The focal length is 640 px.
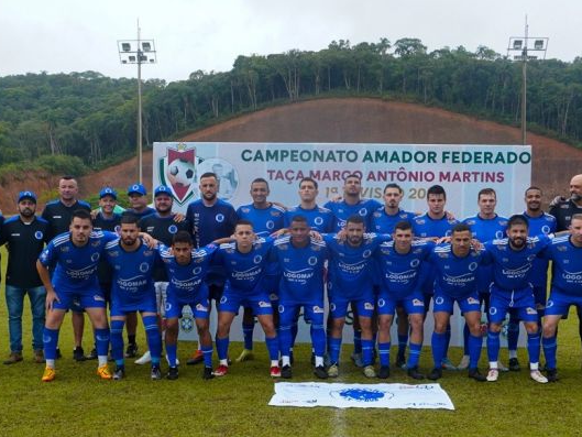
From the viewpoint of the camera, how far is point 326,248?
6.92 metres

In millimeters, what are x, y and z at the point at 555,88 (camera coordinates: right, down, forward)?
(28915, -14218, 69241)

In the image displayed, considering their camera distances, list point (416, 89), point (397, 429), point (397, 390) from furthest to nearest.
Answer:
point (416, 89), point (397, 390), point (397, 429)

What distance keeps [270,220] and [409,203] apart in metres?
2.20

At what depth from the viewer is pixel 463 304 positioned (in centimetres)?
681

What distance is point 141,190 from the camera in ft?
25.1

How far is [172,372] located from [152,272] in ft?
3.57

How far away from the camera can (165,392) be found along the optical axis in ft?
20.2

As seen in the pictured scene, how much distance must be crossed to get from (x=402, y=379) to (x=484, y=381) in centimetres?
85

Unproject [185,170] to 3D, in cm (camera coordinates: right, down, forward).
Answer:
(-150, -69, 904)

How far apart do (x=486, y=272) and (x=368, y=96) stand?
220 ft

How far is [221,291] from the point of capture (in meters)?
7.36

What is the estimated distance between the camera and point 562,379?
6742 millimetres

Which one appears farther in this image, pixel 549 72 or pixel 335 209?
pixel 549 72

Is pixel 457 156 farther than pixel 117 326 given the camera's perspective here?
Yes

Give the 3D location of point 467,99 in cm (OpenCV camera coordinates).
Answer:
(2025, -1367, 7285)

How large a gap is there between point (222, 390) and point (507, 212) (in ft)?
15.0

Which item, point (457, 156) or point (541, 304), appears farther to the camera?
point (457, 156)

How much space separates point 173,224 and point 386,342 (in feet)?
9.19

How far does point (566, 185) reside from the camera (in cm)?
5974

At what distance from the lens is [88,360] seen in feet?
24.9

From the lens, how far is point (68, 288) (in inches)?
270

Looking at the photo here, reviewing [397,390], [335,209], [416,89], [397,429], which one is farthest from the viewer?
[416,89]
